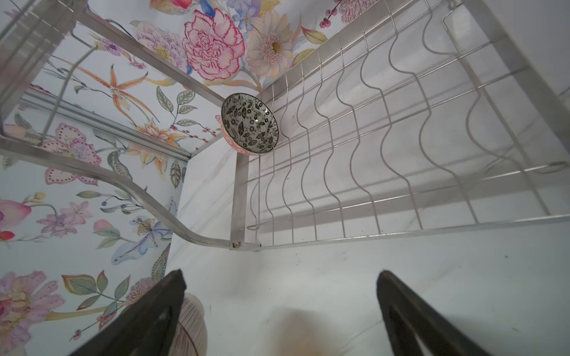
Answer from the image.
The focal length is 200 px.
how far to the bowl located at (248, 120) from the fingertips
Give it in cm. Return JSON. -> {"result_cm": 35.1}
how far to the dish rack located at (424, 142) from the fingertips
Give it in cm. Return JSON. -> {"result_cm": 23.4}
